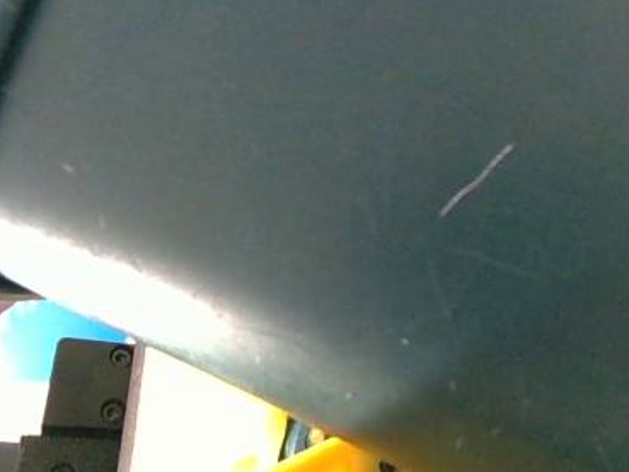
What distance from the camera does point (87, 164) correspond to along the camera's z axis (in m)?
0.058

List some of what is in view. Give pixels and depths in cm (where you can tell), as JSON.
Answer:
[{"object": "box", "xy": [404, 108], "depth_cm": 5.1}, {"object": "padlock", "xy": [290, 431]}]

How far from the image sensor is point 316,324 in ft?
0.176

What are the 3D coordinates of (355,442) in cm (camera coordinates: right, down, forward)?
(0.4, 1.8, 6.0)

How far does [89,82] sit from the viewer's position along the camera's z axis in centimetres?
5.8

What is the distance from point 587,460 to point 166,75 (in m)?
0.045

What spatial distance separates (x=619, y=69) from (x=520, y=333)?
21mm

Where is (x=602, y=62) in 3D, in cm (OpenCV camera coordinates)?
(2.1, -1.3, 4.8)

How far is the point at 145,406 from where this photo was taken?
5.21 inches

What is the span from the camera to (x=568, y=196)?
0.158 ft

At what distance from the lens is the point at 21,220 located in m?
0.064

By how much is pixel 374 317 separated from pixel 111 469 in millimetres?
147

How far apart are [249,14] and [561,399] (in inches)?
1.53

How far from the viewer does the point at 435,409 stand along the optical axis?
52mm

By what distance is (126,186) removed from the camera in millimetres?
57
